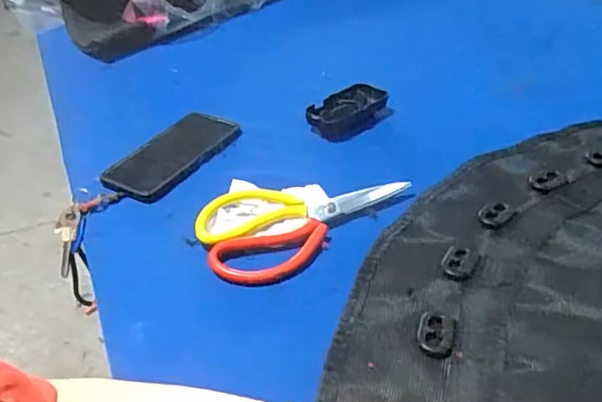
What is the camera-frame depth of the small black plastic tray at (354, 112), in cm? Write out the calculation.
Edges: (311, 129), (388, 92)
Physical size parallel to the image plane ≈ 10.4 cm
Size in pixels = √((388 - 311)² + (129 - 92)²) = 85 px
Focal length ≈ 570 px
Distance from the camera = focal length · physical size / size in pixels = 570 · 10.4 / 85 = 69.7 cm
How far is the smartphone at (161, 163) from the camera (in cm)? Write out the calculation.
Edges: (119, 193), (226, 119)
Physical size parallel to the image plane ≈ 14.8 cm
Size in pixels = √((226 - 119)² + (193 - 119)²) = 130 px
Distance from the camera = focal length · physical size / size in pixels = 570 · 14.8 / 130 = 64.9 cm
